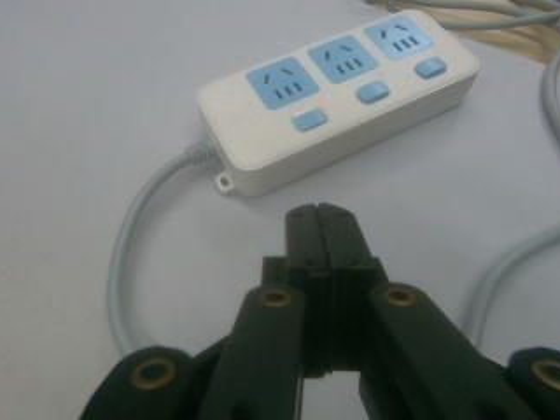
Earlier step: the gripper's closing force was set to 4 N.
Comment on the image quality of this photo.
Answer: The photo looks somewhat soft and hazy, with muted colours.
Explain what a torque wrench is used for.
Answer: A torque wrench is used to tighten a bolt or nut to a specific torque.
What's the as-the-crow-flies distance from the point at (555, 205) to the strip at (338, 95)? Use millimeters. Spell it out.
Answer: One hundred thirty-nine millimetres.
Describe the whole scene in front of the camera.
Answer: A white power strip with three blue socket panels and three blue switches lies on a pale surface, with a grey cable coming out of one end. A dark gripper with brass-coloured rings at its joints reaches in from the bottom, and more grey cable is visible at the right.
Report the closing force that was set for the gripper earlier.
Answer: The gripper's closing force was set to 4 N.
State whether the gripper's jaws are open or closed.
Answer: Closed, tips together
